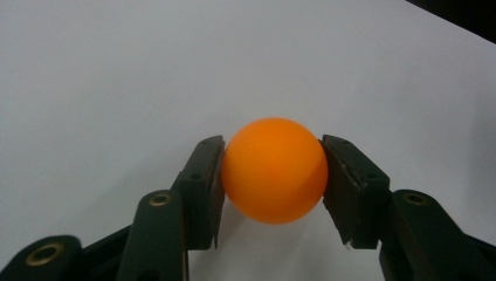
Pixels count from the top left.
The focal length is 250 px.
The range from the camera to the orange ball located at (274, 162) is 7.0 centimeters.
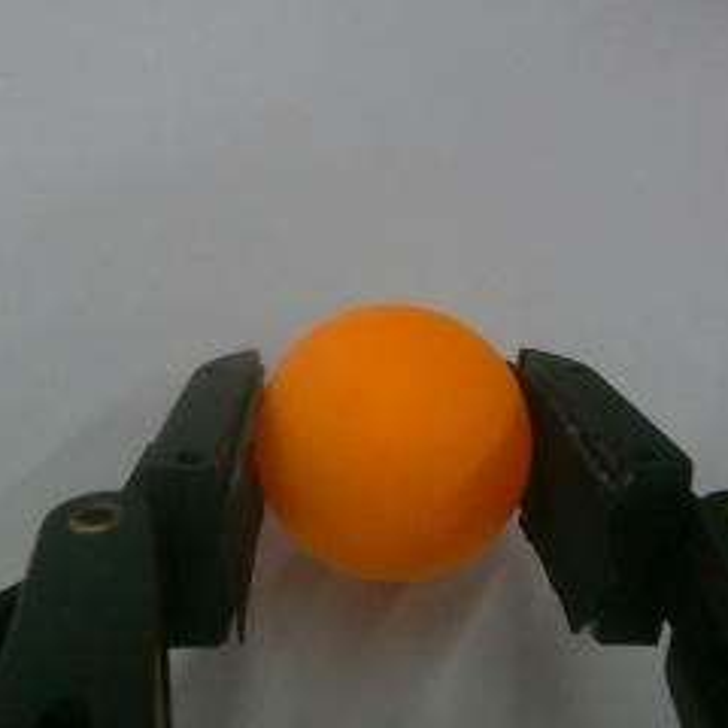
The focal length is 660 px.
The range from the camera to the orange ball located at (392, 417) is 7.0 centimeters.
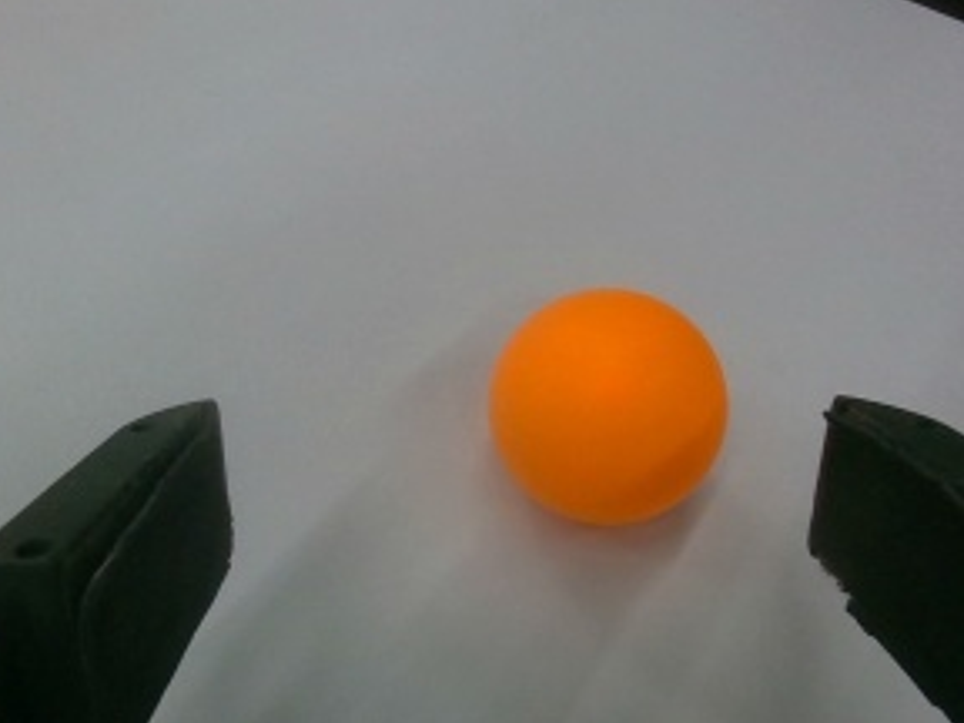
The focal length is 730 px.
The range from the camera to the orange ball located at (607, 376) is 10.8 centimeters.
